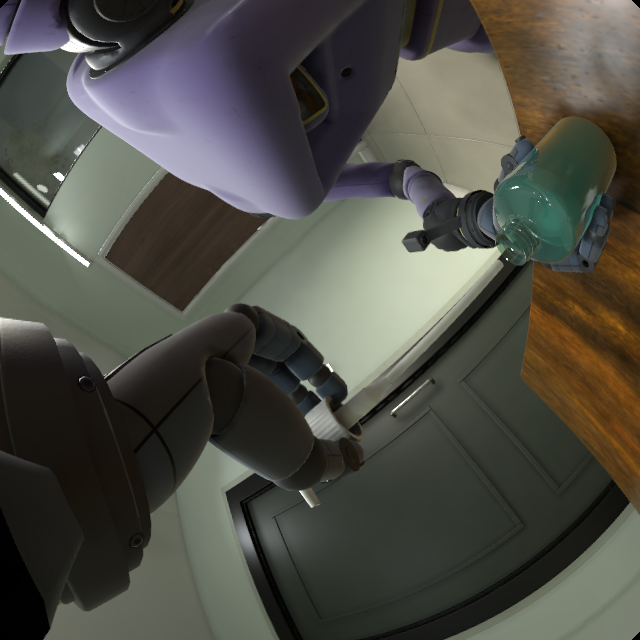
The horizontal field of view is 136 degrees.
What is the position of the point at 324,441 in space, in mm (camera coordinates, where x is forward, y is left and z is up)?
(99, -2, -48)

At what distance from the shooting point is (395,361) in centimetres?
107.1

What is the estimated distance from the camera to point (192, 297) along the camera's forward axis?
196.3 cm

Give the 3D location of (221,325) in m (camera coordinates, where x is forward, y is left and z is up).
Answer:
(0.088, 0.034, -0.002)

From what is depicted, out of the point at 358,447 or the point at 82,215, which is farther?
the point at 82,215

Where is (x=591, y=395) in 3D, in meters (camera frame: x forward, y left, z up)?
(0.303, -0.503, -0.140)

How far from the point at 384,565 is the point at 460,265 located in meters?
1.285

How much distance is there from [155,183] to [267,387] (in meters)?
1.914

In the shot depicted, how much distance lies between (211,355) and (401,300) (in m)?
1.217

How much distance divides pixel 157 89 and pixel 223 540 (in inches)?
65.85

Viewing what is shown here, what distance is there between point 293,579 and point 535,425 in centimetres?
114.0

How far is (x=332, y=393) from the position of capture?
0.149 metres

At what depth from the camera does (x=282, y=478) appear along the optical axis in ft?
0.249

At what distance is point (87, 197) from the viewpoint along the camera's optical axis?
1194 mm

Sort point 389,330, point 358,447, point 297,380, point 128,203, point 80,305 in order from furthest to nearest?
1. point 80,305
2. point 128,203
3. point 389,330
4. point 297,380
5. point 358,447

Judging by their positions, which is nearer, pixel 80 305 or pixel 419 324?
pixel 419 324

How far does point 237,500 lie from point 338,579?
0.654 meters

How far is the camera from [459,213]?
0.243 metres

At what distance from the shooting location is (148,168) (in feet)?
4.292

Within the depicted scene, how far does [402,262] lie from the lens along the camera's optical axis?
1.330 metres

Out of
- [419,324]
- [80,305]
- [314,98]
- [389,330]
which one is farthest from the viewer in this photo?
[80,305]

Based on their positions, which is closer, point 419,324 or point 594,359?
point 594,359

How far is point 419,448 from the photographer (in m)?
0.859
